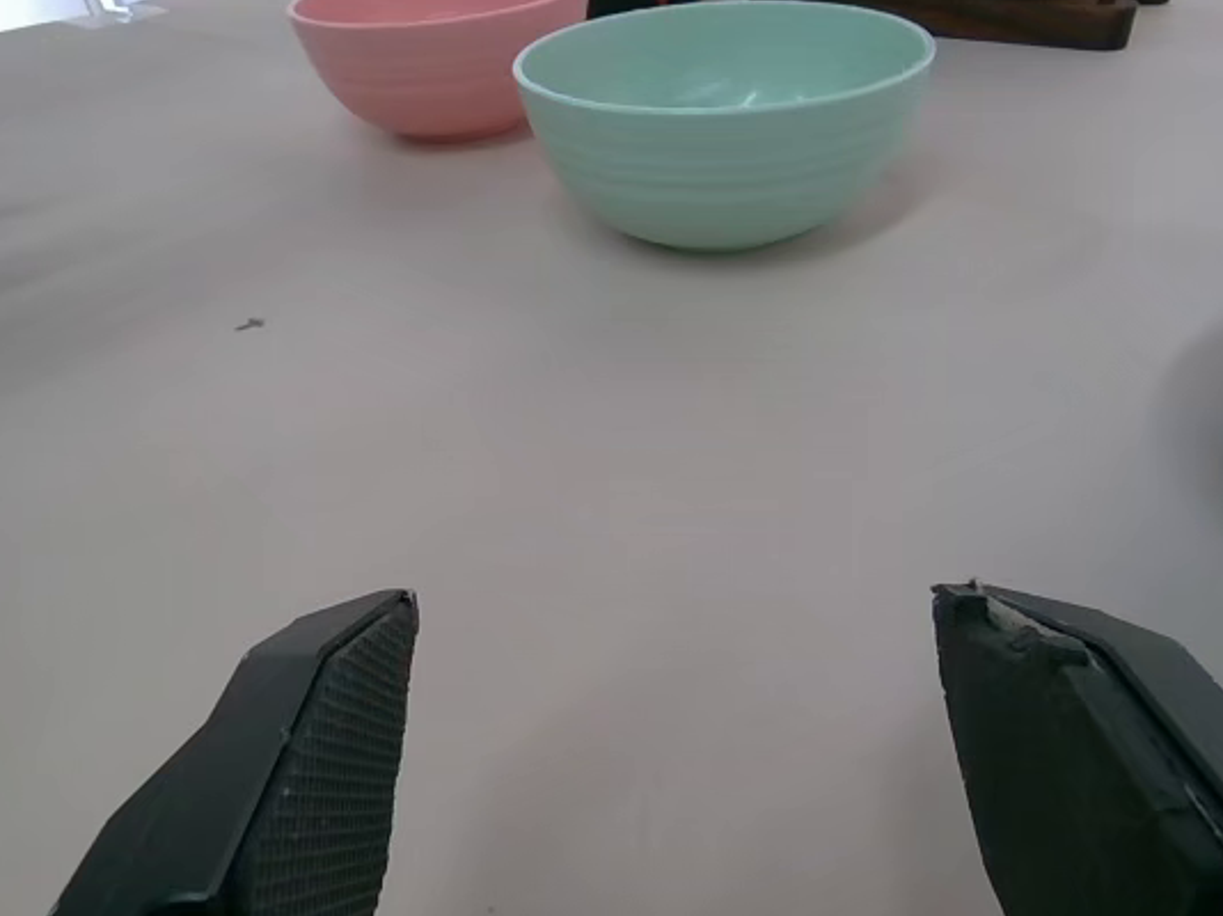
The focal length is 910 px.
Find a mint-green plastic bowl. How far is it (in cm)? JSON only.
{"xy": [759, 163], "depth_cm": 24.7}
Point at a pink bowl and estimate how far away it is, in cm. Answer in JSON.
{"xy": [413, 46], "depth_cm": 33.8}
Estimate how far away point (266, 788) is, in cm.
6.3
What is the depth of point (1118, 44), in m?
0.43
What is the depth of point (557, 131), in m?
0.27
